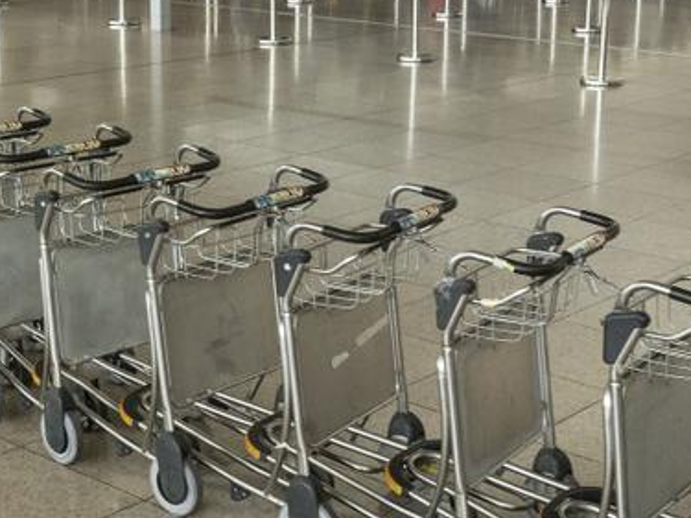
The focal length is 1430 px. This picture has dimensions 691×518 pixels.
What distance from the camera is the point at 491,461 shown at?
3815 mm

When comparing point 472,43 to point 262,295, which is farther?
point 472,43

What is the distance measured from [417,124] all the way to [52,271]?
236 inches

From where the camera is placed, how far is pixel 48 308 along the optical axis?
4447 mm

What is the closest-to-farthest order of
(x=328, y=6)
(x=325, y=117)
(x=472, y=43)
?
(x=325, y=117)
(x=472, y=43)
(x=328, y=6)

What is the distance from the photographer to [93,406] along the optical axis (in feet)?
15.9

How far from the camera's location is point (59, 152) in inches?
192

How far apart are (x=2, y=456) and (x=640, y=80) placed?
8.97 m

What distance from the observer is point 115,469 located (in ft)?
14.8

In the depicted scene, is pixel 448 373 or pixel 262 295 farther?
pixel 262 295

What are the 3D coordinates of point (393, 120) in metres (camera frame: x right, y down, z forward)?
(0.34, -1.00, 10.28)

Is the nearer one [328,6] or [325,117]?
[325,117]

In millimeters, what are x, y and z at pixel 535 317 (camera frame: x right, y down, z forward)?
(498, 153, 3808)

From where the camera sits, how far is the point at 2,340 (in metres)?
4.98

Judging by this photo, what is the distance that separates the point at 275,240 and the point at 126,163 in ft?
14.2

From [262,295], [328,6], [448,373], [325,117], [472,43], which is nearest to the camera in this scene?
[448,373]

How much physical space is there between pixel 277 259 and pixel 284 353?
26 centimetres

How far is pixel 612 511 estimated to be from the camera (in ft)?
12.2

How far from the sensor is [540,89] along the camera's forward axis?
11.8 m

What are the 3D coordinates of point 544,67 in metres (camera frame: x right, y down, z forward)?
(1.80, -1.74, 12.99)

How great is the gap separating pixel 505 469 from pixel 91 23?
12231 mm

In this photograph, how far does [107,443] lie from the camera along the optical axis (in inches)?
185

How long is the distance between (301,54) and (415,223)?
964 cm
